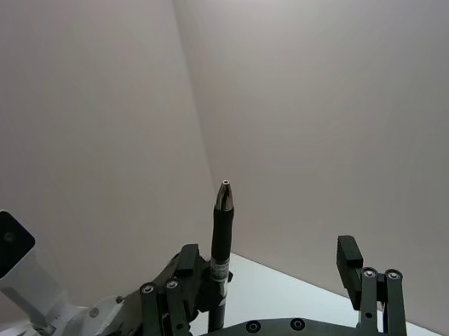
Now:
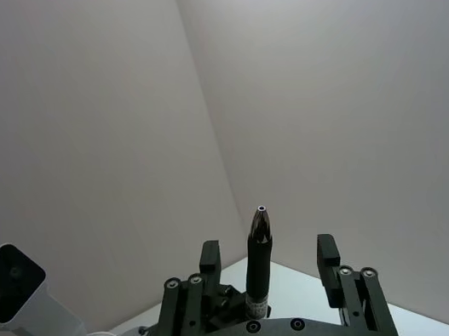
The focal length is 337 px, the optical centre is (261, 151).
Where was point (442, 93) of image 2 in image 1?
[405, 102]
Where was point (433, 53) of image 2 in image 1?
[399, 64]
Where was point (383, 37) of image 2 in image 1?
[357, 47]
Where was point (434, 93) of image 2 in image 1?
[399, 102]
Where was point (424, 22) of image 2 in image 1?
[393, 36]
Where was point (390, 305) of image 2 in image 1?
hidden
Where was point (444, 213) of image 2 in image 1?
[402, 213]
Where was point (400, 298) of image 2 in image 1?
hidden
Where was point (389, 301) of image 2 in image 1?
hidden
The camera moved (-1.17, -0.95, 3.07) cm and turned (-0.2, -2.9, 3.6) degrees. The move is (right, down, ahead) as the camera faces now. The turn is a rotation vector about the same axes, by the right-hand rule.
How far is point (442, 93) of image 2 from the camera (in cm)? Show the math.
Same point in image 1: (405, 102)
Lens distortion: small
Corrected for the turn = (405, 102) rotated by (0.2, 2.9, -3.6) degrees = (422, 90)
Disparity in x = 422 − 442 = -20 px
Pixels from centre = 422 − 261 = 161 px
Depth = (focal length × move right − pixels from centre × move ahead) / disparity = (337 × (-1.17) − 161 × 3.07) / (-20) = (-394.29 − 494.27) / (-20) = -888.56 / (-20) = 44.4 cm
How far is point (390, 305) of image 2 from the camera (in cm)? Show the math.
Same point in image 1: hidden, so can't triangulate
Estimated depth ≈ 64.3 cm
